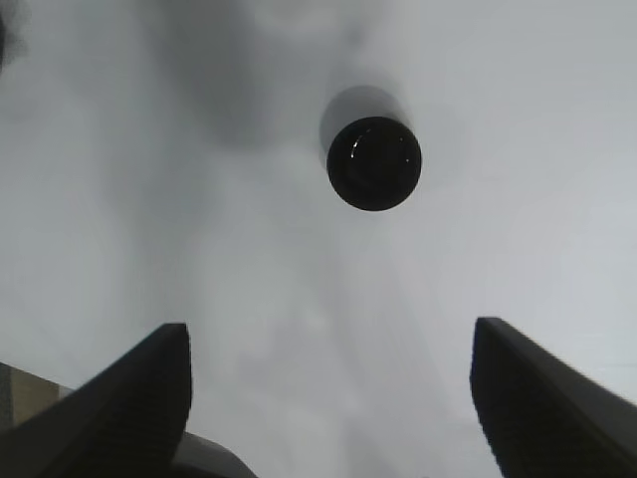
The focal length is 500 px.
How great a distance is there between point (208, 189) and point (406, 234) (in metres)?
0.139

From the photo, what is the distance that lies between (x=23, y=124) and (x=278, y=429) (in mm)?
294

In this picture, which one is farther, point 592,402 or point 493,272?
point 493,272

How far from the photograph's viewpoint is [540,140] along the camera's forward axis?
28.5 cm

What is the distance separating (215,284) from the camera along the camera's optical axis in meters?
0.363

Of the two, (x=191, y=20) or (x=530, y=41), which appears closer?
(x=530, y=41)

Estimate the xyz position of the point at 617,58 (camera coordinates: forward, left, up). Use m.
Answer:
(0.266, -0.158, 0.086)

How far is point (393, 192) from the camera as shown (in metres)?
0.296

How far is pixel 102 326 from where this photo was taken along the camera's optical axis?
1.294ft

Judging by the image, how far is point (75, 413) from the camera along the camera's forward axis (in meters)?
0.080

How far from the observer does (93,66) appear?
1.139 ft

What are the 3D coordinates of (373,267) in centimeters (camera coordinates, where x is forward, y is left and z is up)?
(32.9, -3.6, -3.0)

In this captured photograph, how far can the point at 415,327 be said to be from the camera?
331mm

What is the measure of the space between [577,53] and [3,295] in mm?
447

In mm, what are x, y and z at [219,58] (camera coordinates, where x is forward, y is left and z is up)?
(323, 64, 106)

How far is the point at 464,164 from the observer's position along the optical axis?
299 mm

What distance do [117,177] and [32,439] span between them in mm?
314

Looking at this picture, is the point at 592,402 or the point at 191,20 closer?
the point at 592,402

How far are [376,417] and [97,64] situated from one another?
12.37 inches

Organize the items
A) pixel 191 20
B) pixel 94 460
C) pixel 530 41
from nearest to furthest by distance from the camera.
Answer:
pixel 94 460
pixel 530 41
pixel 191 20

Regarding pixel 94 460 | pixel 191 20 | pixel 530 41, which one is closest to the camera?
pixel 94 460

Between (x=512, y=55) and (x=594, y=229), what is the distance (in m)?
0.110

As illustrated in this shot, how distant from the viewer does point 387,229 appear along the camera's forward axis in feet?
1.051
